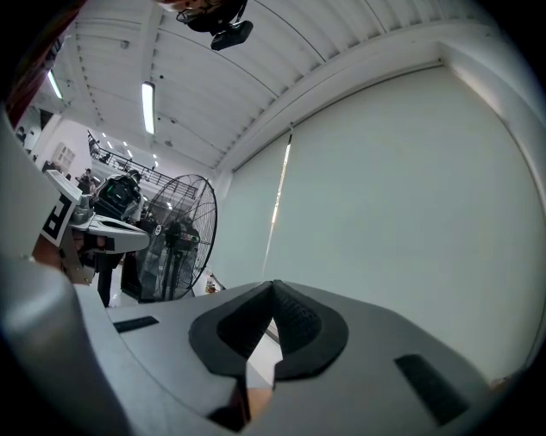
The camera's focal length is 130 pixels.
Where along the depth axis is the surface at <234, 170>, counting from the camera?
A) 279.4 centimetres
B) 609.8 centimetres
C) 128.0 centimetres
A
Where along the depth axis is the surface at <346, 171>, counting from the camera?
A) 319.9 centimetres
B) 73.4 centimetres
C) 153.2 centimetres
B
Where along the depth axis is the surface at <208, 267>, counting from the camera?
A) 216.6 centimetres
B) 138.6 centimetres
A
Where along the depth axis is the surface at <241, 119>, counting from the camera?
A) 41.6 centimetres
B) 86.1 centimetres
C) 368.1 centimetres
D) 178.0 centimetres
D
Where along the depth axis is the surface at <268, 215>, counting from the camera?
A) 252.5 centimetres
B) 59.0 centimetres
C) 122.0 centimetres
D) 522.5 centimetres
C
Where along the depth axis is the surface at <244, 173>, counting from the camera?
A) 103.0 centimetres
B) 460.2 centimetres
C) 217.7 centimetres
C
